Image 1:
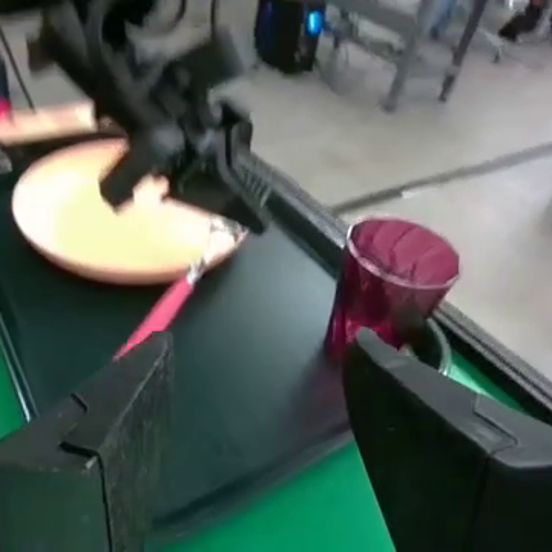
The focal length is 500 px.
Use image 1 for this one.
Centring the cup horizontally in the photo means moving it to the left.
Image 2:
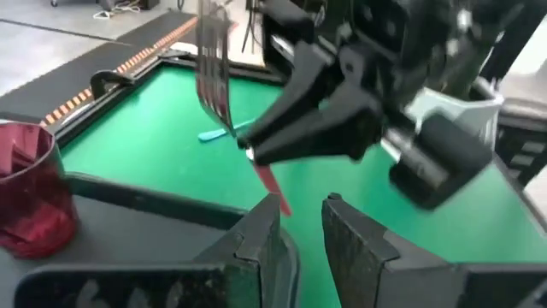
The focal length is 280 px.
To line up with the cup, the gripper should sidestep left.
